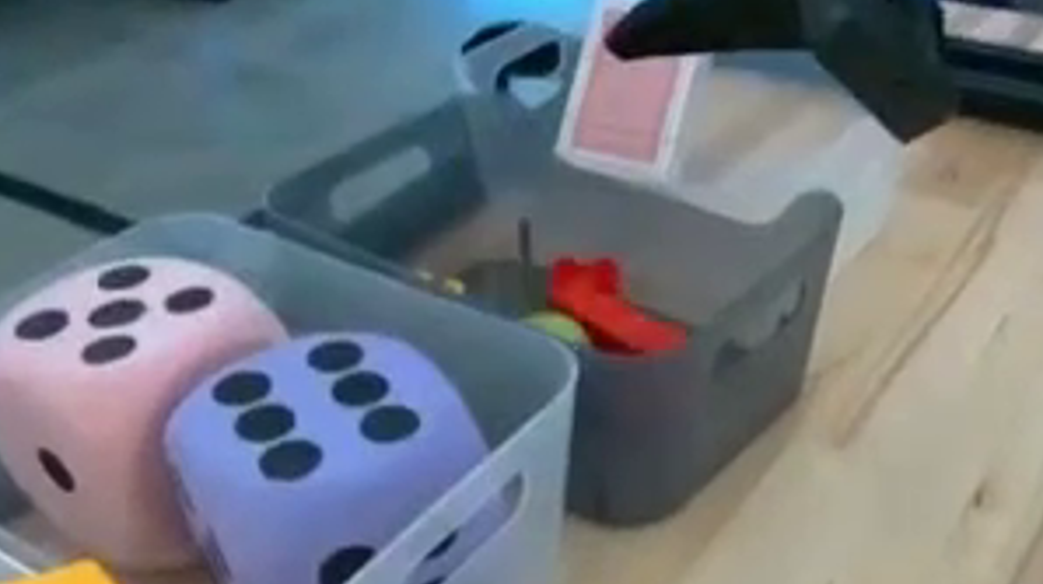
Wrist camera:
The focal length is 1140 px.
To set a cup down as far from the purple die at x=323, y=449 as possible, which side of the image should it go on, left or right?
Right.
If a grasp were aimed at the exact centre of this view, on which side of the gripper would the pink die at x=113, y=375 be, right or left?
Left.
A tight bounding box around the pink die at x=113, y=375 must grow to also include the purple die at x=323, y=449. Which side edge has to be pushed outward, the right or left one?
Right.
